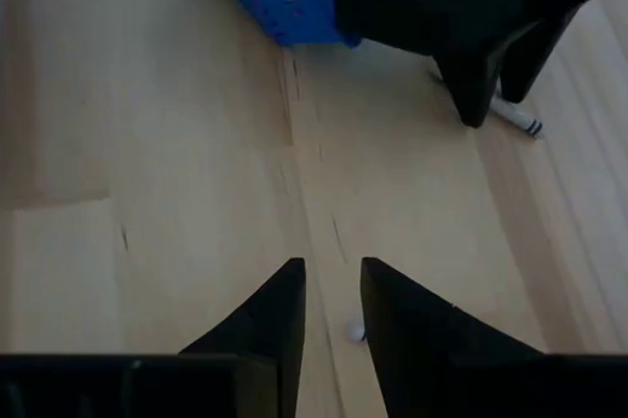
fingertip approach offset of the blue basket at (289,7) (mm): 118
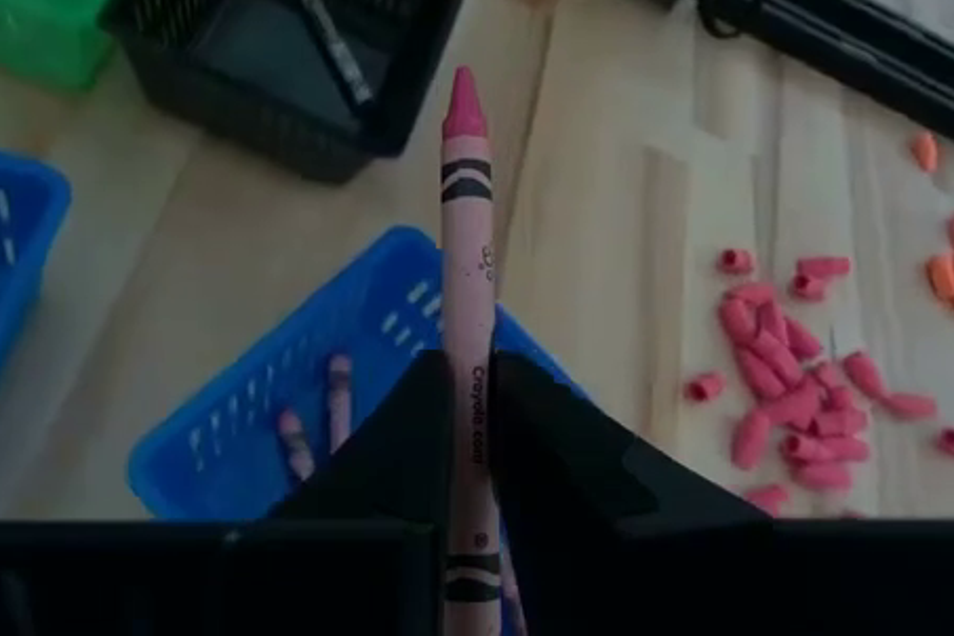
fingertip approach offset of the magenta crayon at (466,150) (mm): 16
